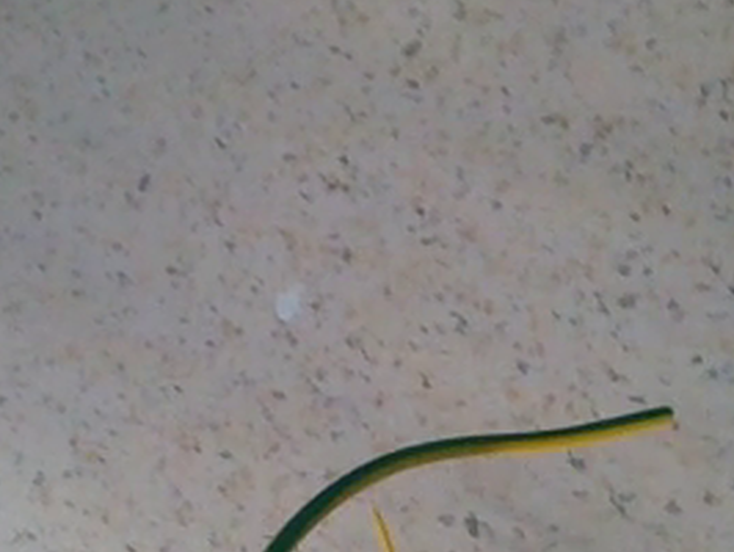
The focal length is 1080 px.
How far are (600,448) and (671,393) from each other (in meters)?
0.018

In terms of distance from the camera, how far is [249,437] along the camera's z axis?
0.268m

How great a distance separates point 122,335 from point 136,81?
0.077 meters

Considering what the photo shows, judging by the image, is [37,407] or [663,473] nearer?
[663,473]

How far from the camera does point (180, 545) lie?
10.59 inches

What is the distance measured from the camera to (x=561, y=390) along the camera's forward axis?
237mm

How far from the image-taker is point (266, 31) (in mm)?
299

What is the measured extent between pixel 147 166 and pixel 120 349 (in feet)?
0.175

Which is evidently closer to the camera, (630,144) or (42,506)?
(630,144)

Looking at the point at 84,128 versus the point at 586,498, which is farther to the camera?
the point at 84,128

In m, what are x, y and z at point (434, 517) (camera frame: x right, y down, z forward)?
(0.015, 0.054, 0.242)

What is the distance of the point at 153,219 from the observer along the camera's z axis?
0.300 m

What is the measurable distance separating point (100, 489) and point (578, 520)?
0.420 ft

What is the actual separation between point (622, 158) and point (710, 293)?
3.6cm

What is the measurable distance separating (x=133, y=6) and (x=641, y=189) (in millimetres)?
166

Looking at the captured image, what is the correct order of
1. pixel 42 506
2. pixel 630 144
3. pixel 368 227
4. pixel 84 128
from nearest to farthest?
pixel 630 144 < pixel 368 227 < pixel 42 506 < pixel 84 128

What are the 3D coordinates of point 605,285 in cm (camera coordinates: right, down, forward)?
(5.0, 0.2, 23.9)

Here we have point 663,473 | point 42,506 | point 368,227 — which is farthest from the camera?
point 42,506

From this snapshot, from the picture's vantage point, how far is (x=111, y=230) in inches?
12.06

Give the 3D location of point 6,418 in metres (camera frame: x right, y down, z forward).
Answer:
(-0.106, 0.042, 0.307)

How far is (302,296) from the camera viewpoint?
0.893ft

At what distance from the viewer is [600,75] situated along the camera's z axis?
0.252 metres

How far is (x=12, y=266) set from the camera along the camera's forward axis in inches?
12.64
